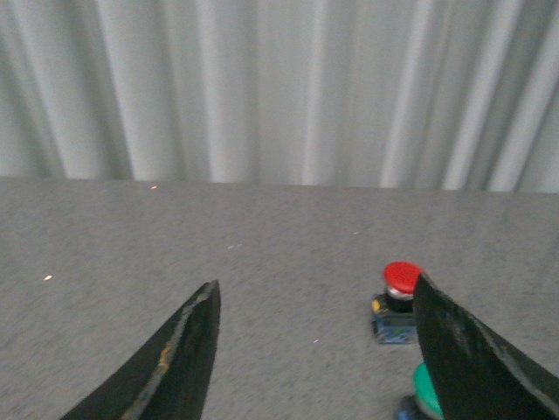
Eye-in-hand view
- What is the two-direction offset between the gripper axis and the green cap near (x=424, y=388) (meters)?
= 0.078 to the right, then 0.123 down
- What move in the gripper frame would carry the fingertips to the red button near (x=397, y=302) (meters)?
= 0.092 to the right, then 0.142 down, then 0.141 forward
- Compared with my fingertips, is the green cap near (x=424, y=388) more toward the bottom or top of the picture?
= bottom
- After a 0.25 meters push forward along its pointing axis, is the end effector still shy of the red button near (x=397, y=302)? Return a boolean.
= false
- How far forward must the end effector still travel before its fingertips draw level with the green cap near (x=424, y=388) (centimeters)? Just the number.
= 4.9
